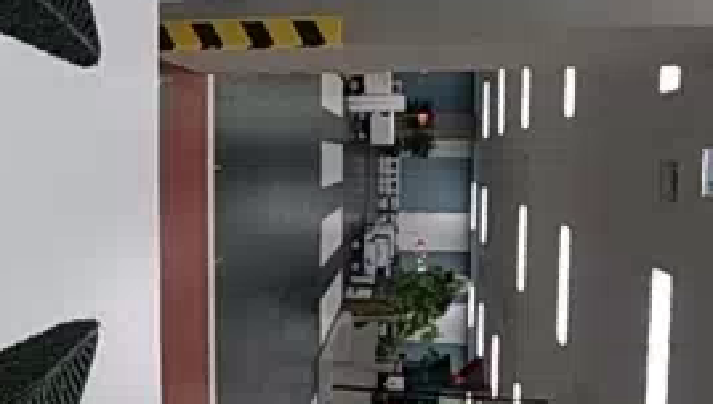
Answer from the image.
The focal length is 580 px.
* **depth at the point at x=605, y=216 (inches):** 200
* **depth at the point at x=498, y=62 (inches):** 100
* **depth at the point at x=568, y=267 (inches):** 243
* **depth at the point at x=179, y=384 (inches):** 106
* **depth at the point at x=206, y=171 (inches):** 118
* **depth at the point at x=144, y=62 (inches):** 21
